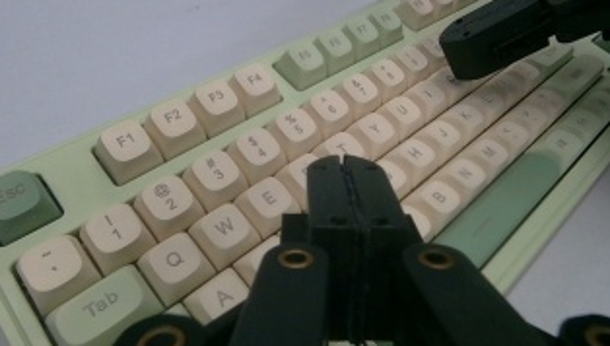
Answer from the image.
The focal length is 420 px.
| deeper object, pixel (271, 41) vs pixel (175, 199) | Pixel (271, 41) |
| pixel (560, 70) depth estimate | 228 mm |
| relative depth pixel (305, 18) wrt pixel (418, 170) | 104 mm |
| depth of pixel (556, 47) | 239 mm |
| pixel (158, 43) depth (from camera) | 238 mm |
